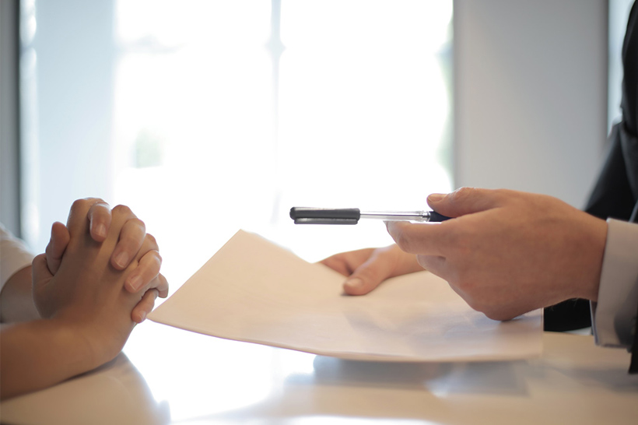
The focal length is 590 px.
Q: Find the distance between the white paper and the camera.
A: I'd say 45.0 cm.
Q: Report the depth value at the pen.
A: Around 44.0 cm.
Q: What's the distance from my viewpoint to pixel (516, 205)?
A: Estimated at 42.2 cm.
Q: Tell me how far into the scene pixel (520, 223) sits, measured from the camera.
A: About 41.9 cm.
Q: depth from camera for pixel (568, 264)
A: Approximately 42.3 cm.
Q: distance from camera to pixel (511, 251)?
A: Maybe 42.2 cm.
